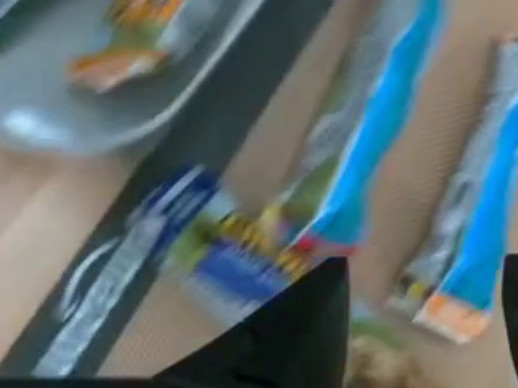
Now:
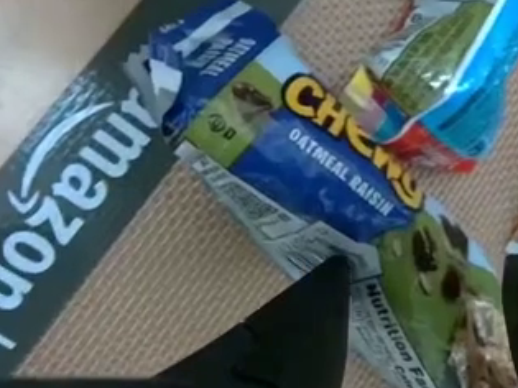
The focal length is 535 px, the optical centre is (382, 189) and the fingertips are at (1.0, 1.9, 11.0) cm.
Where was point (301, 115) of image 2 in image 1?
[232, 238]
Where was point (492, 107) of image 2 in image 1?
[357, 213]
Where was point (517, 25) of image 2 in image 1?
[364, 162]
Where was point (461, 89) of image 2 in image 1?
[330, 208]
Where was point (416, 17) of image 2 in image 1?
[302, 166]
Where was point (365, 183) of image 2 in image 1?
[270, 276]
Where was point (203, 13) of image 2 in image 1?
[173, 179]
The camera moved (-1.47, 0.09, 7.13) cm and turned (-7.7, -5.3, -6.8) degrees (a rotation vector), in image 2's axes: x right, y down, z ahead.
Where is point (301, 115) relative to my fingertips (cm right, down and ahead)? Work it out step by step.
Same point in image 1: (232, 238)
Lens distortion: small
Without the rotation = (232, 238) rotated by (7.7, 5.3, 6.8) degrees = (284, 151)
Parallax in y = 151 - 115 = 36 px
Pixels from centre = 151 - 189 = -38 px
Depth = (focal length * move down - pixels from centre * move ahead) / parallax = (535 * 0.09 - (-38) * 7.13) / 36 = (48.15 - (-270.94)) / 36 = 319.09 / 36 = 8.9 cm
Right of the camera = (x - centre x) * depth / focal length = (301 - 382) * 8.9 / 535 = -1.3 cm
Down from the camera = (y - centre y) * depth / focal length = (115 - 189) * 8.9 / 535 = -1.2 cm
From the fingertips = (right, down, depth) - fingertips = (-1.3, -1.2, 8.9) - (1.0, 1.9, 11.0) = (-2.3, -3.1, -2.1) cm
Between the fingers? no
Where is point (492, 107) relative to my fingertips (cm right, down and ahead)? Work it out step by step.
Same point in image 1: (357, 213)
Lens distortion: small
Without the rotation = (357, 213) rotated by (7.7, 5.3, 6.8) degrees = (408, 141)
Parallax in x = 408 - 492 = -84 px
Pixels from centre = 408 - 382 = 26 px
Depth = (focal length * move right - pixels from centre * move ahead) / parallax = (535 * (-1.47) - 26 * 7.13) / (-84) = (-786.45 - 185.38) / (-84) = -971.83 / (-84) = 11.6 cm
Right of the camera = (x - centre x) * depth / focal length = (492 - 382) * 11.6 / 535 = 2.4 cm
Down from the camera = (y - centre y) * depth / focal length = (107 - 189) * 11.6 / 535 = -1.8 cm
From the fingertips = (right, down, depth) - fingertips = (2.4, -1.8, 11.6) - (1.0, 1.9, 11.0) = (1.4, -3.7, 0.6) cm
Between the fingers? no
